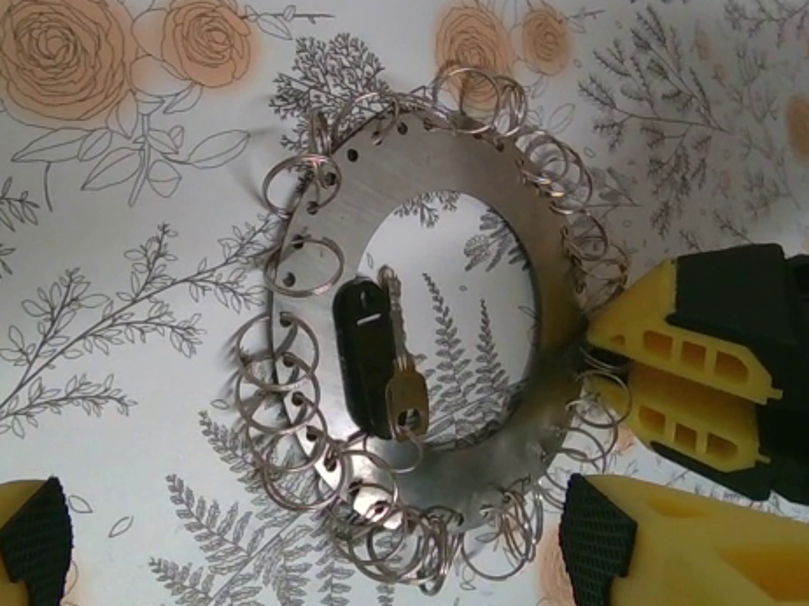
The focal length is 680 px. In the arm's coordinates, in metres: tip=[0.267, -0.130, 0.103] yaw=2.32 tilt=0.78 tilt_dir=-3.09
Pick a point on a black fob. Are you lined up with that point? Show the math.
Black fob: at (361, 345)
Where the gripper would land, going straight down: (121, 434)
Gap right in the picture ≈ 0.070 m
Gap up in the picture ≈ 0.021 m
Picture right, in the arm's axes = (cos(yaw), sin(yaw)) = (cos(2.32), sin(2.32)) = (-0.681, 0.732)
Picture up, in the arm's axes = (-sin(yaw), cos(yaw)) = (-0.732, -0.681)
Move = gap right × picture right + gap up × picture up = 0.070 × (-0.681, 0.732) + 0.021 × (-0.732, -0.681) = (-0.063, 0.037) m
Goal = tip + move = (0.267, -0.130) + (-0.063, 0.037) = (0.204, -0.093) m
Distance to move = √((-0.063)² + 0.037²) = 0.073 m
Lined up (within 0.02 m)? 0.073 ≥ 0.02, so no
